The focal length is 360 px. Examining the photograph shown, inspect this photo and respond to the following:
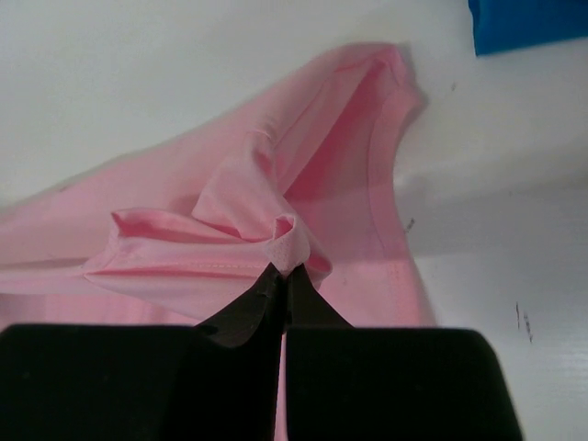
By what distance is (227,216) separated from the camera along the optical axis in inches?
7.90

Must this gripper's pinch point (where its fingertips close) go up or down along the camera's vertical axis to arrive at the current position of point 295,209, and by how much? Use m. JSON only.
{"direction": "up", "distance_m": 0.025}

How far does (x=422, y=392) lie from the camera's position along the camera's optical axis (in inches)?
1.20

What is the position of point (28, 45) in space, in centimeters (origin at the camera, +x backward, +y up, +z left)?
(-35.1, 16.9, 26.8)

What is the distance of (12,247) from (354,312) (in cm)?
34.4

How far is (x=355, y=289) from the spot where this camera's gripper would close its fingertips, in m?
0.090

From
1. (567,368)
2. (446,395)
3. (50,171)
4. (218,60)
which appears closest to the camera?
(446,395)

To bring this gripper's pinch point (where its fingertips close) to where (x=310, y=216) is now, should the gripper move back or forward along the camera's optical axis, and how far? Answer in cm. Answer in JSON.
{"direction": "forward", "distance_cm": 7.8}

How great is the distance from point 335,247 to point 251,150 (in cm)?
7.9

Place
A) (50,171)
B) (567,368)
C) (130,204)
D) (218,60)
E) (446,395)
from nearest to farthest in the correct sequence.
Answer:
(446,395), (567,368), (218,60), (130,204), (50,171)

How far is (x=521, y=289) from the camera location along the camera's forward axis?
0.185 m

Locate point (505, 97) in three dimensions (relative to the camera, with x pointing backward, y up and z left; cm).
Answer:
(-17.7, 5.9, -10.1)

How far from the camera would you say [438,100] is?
0.191 metres

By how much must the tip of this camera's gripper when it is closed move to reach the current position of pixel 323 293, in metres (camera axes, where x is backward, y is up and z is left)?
(-0.082, -0.029, -0.020)

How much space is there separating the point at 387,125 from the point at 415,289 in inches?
3.80

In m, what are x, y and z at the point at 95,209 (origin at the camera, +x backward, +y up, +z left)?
(-0.317, 0.007, 0.184)

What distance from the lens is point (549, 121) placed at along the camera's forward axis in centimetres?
17.0

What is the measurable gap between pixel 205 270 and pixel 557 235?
0.180 metres

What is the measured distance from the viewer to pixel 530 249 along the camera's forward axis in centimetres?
18.1

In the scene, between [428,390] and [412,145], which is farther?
[412,145]

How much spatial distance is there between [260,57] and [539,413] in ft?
0.867

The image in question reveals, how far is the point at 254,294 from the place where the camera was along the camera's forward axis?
4.00 inches

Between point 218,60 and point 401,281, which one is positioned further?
point 218,60

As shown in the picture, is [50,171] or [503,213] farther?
[50,171]

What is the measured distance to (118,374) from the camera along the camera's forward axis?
31mm

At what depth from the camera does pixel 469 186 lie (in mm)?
190

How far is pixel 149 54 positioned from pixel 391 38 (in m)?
0.190
